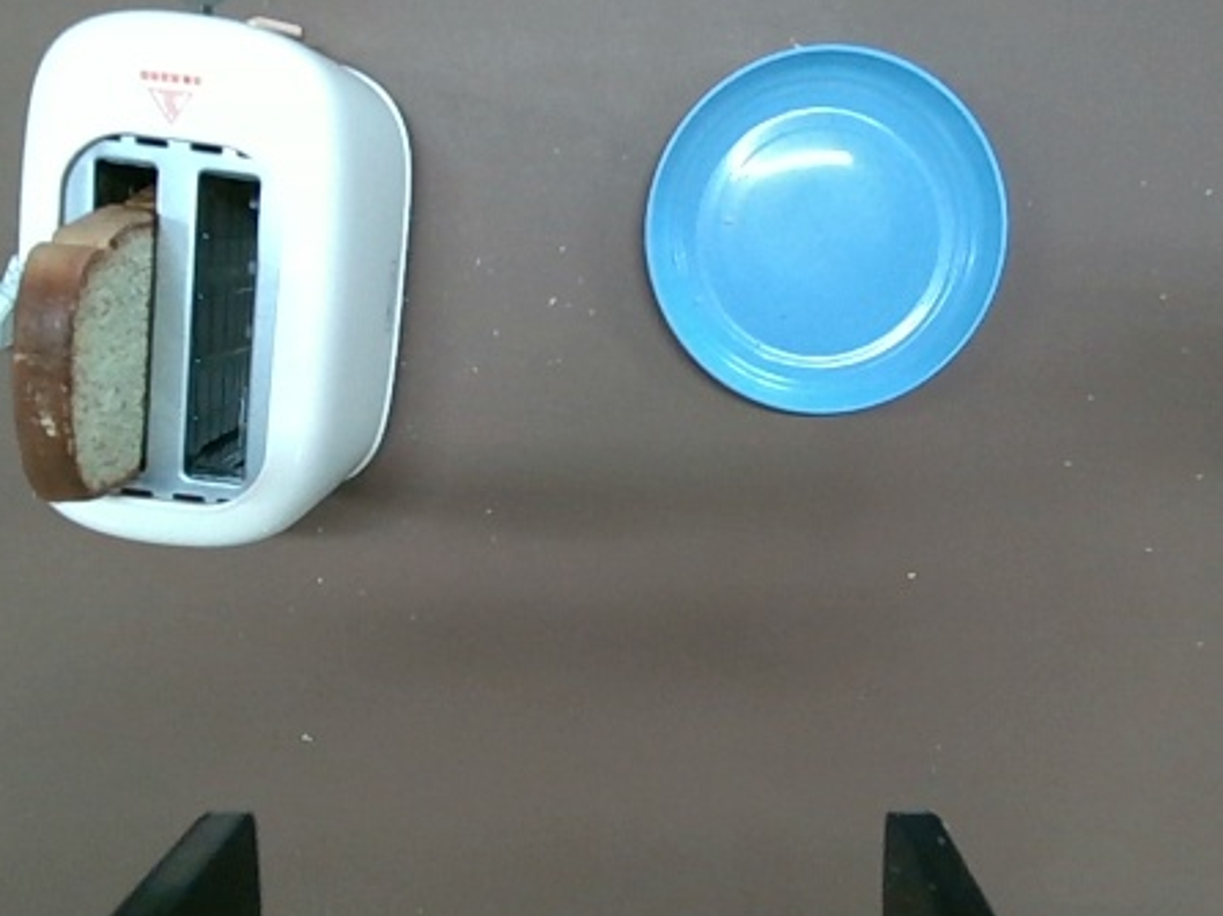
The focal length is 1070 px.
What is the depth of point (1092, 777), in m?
0.678
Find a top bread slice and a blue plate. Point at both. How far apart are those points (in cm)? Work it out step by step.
Top bread slice: at (80, 324), depth ≈ 37.2 cm
Blue plate: at (826, 215), depth ≈ 59.6 cm
Difference across the image ≈ 31.2 cm
Depth difference = 59.6 - 37.2 = 22.4 cm
Total distance = √(difference across the image² + depth difference²) = √(31.2² + 22.4²) = 38.4 cm
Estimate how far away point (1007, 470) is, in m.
0.637
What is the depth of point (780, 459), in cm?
62.9
